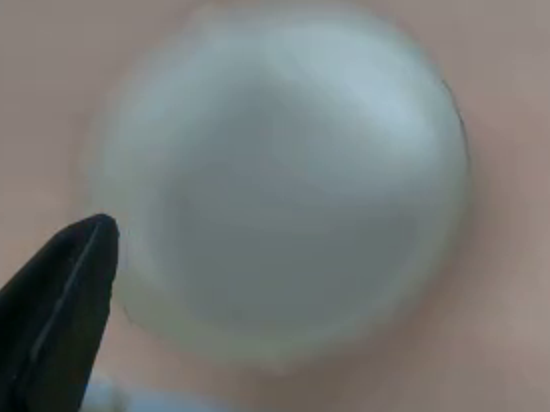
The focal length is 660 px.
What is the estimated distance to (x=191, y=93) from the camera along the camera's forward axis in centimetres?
29.4

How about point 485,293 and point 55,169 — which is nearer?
point 485,293

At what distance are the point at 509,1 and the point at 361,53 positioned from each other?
7.9cm

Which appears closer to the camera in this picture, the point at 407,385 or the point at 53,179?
the point at 407,385

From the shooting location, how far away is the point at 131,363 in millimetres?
266

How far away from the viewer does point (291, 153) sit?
28.6 centimetres

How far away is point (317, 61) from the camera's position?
0.951 feet

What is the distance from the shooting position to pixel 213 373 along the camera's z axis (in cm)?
25.4

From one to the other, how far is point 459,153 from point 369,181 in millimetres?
40

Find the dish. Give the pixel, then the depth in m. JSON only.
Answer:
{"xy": [283, 149], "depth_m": 0.288}

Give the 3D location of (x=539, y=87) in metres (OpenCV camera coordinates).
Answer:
(0.114, -0.052, 0.277)

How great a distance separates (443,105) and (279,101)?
0.07m

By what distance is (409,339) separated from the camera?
235mm

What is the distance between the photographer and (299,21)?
0.29 metres

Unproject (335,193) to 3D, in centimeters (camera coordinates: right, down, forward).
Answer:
(2.6, -0.5, 27.4)

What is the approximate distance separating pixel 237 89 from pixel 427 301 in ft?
0.42

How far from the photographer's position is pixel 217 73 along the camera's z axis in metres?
0.30

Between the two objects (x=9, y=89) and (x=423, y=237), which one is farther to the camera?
(x=9, y=89)
